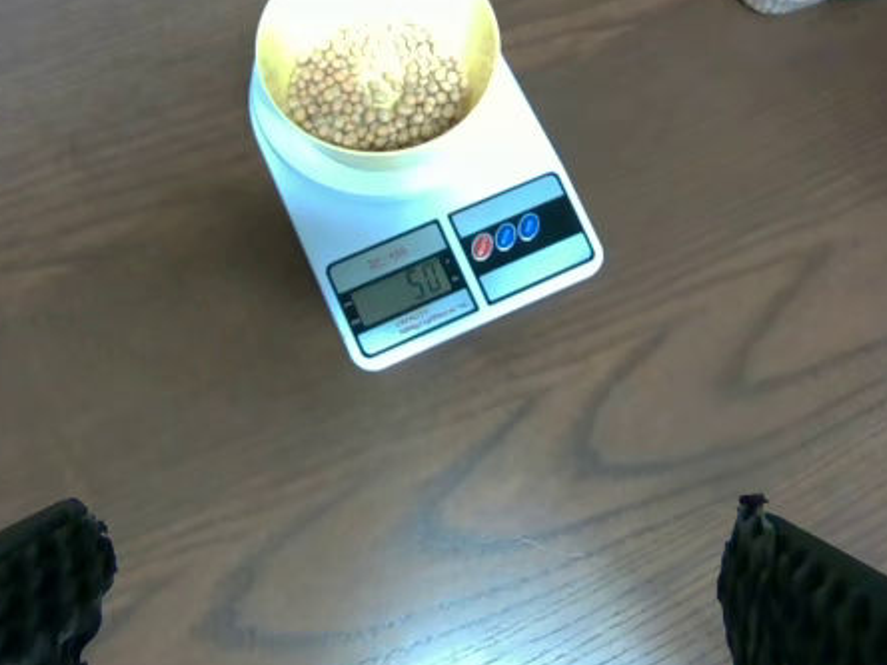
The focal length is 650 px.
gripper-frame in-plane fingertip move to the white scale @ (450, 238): Right 1.5 centimetres and down 4.4 centimetres
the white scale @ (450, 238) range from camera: 35.6 centimetres
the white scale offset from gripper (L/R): Right 1.5 centimetres
